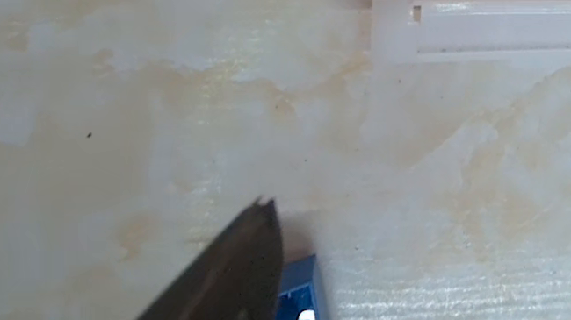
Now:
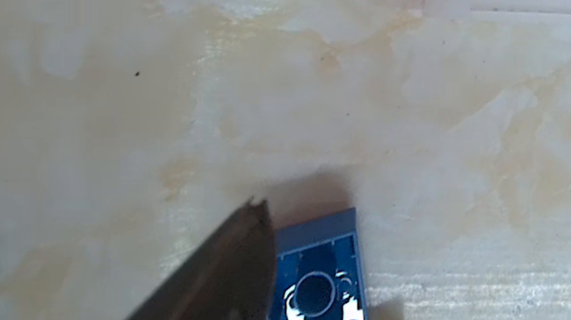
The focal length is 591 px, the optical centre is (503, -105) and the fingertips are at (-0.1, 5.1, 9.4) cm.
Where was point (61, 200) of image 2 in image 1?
[18, 266]
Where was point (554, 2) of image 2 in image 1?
[503, 39]
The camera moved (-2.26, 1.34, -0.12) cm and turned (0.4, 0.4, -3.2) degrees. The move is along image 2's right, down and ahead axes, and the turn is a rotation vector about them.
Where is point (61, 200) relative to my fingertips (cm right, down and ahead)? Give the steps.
In image 1: (18, 266)
Lens distortion: small
Corrected for the turn = (18, 266) rotated by (-0.4, -0.4, 3.2) degrees = (-11, 246)
Parallax in x = -11 - 61 = -72 px
Pixels from centre = -11 - 503 = -514 px
Depth = (focal length * move right - pixels from centre * move ahead) / parallax = (591 * (-2.26) - (-514) * (-0.12)) / (-72) = (-1335.66 - 61.68) / (-72) = -1397.34 / (-72) = 19.4 cm
Right of the camera ≈ -14.5 cm
Down from the camera ≈ 9.4 cm
From the fingertips = (right, down, depth) - fingertips = (-14.5, 9.4, 19.4) - (-0.1, 5.1, 9.4) = (-14.4, 4.3, 10.0) cm
Between the fingers? no
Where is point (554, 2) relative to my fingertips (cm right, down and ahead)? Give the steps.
In image 1: (503, 39)
Lens distortion: small
Corrected for the turn = (503, 39) rotated by (-0.4, -0.4, 3.2) degrees = (491, 43)
Parallax in x = 491 - 554 = -63 px
Pixels from centre = 491 - 503 = -12 px
Depth = (focal length * move right - pixels from centre * move ahead) / parallax = (591 * (-2.26) - (-12) * (-0.12)) / (-63) = (-1335.66 - 1.44) / (-63) = -1337.1 / (-63) = 21.2 cm
Right of the camera ≈ 1.9 cm
Down from the camera ≈ 3.6 cm
From the fingertips = (right, down, depth) - fingertips = (1.9, 3.6, 21.2) - (-0.1, 5.1, 9.4) = (2.0, -1.5, 11.8) cm
Between the fingers? no
